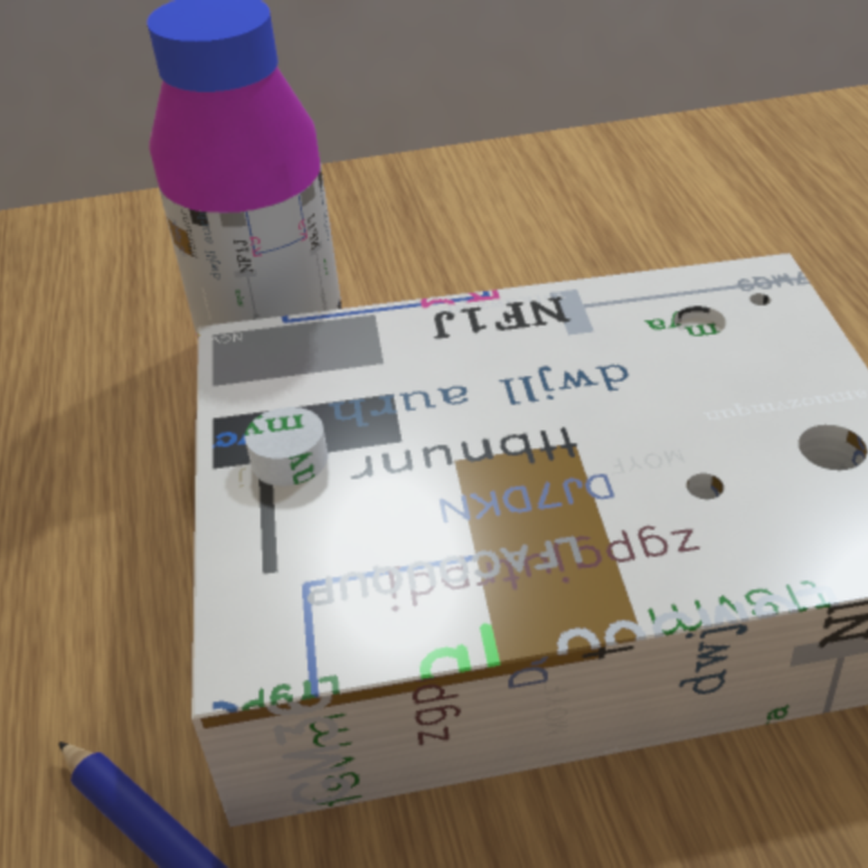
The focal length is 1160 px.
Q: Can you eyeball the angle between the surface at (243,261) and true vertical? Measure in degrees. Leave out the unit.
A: 0
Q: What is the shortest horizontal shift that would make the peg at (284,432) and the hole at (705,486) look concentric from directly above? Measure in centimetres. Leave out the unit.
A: 9.5
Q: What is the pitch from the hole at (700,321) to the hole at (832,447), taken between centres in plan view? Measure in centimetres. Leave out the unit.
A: 5.6
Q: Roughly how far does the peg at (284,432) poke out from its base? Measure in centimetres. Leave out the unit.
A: 0.9
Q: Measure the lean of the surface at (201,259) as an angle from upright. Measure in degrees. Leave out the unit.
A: 0
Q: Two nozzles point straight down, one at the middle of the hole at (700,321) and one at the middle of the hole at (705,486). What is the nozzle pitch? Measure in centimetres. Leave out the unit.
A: 6.3
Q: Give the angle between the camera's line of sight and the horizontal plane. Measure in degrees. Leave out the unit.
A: 42
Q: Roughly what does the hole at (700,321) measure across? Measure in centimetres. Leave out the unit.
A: 1.4
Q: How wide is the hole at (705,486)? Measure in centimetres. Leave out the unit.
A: 0.9
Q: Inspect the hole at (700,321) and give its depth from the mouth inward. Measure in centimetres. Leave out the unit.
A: 0.4
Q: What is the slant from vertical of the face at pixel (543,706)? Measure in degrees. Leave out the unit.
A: 0
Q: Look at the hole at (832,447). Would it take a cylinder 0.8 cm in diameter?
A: Yes.
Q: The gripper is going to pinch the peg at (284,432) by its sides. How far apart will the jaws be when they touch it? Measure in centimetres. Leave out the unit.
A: 1.7
